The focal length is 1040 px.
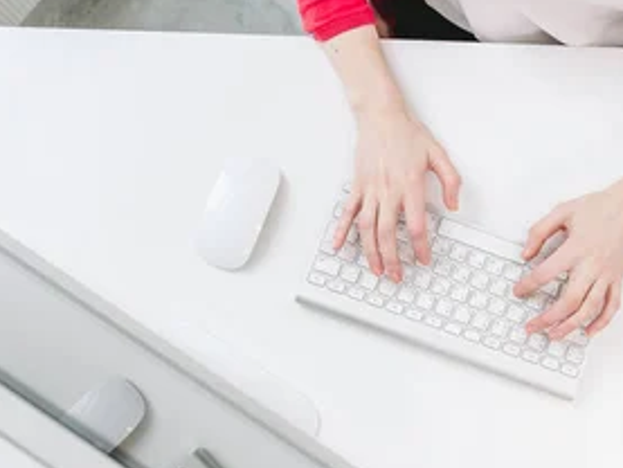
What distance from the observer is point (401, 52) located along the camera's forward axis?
39.5 inches

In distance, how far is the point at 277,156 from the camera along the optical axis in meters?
0.99

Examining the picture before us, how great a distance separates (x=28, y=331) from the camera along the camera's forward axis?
766 millimetres

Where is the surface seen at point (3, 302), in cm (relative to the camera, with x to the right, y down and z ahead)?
(-22, 5, 78)

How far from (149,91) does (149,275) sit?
18 cm

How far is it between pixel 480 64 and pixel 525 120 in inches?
2.8

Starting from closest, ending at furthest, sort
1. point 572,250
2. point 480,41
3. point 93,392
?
point 93,392, point 572,250, point 480,41

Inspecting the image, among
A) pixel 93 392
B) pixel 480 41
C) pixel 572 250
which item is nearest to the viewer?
pixel 93 392

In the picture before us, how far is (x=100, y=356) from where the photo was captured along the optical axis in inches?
30.3

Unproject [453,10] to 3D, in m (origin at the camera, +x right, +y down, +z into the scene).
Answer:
(0.15, -0.24, 1.11)

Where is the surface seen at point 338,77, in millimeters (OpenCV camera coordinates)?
(26, -149, 992)

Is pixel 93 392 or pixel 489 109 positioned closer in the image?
pixel 93 392

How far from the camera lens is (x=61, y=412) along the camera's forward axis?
2.39 ft

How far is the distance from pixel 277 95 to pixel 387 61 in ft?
0.36

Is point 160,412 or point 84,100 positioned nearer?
point 160,412

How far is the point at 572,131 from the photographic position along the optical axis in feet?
3.18

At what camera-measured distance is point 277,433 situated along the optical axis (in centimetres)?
78

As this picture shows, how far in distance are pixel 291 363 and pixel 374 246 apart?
132mm

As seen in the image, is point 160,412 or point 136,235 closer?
point 160,412

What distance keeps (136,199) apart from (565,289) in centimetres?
41

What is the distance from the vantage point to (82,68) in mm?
1025

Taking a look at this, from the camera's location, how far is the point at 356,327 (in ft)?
3.15

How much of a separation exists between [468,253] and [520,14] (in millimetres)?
254
